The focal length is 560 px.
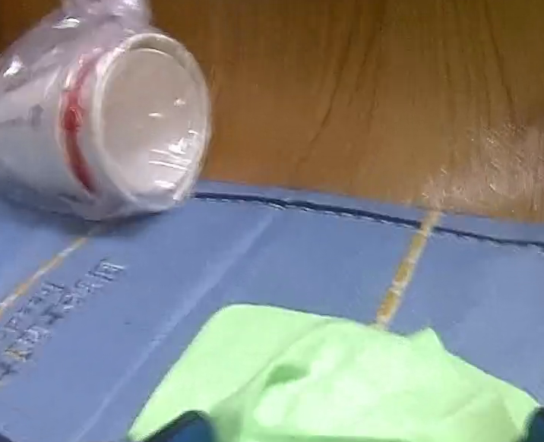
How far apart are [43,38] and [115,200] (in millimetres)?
115

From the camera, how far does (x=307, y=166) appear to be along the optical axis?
28.6 centimetres

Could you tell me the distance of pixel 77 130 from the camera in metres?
0.245

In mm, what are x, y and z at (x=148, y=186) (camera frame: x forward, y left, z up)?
(265, 59, 17)

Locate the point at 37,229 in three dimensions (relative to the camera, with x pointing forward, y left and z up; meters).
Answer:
(0.272, 0.120, -0.002)

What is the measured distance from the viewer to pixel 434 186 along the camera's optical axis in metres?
0.262

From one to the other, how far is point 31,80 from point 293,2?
0.475 feet

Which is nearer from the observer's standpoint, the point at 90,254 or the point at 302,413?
the point at 302,413

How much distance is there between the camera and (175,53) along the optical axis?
277 millimetres

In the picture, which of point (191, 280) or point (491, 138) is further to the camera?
point (491, 138)

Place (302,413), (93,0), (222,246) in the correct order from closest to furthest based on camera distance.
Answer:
(302,413), (222,246), (93,0)

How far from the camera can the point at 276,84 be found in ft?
1.019

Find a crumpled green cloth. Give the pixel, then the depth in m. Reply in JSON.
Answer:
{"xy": [350, 436], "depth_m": 0.112}

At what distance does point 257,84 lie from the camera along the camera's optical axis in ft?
1.030

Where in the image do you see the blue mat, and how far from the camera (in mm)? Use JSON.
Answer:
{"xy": [92, 284], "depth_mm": 227}

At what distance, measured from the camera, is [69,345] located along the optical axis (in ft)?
0.638

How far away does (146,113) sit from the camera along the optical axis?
0.266 m

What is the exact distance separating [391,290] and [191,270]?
0.081 m

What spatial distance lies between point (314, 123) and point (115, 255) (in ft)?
0.407
